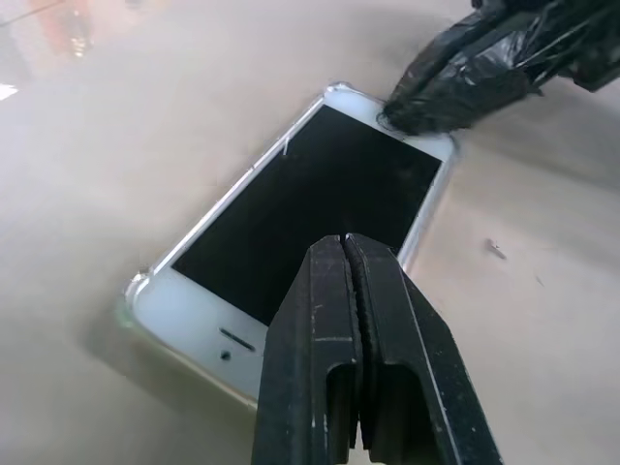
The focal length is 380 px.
- depth at the surface at (509, 203): 12.7 centimeters.
- the surface at (168, 401) distance from viewpoint: 7.7 centimeters.
- the surface at (26, 309) z distance from camera: 8.4 centimeters.
- distance to the surface at (422, 220) minus distance to the surface at (144, 269): 2.4 centimeters.
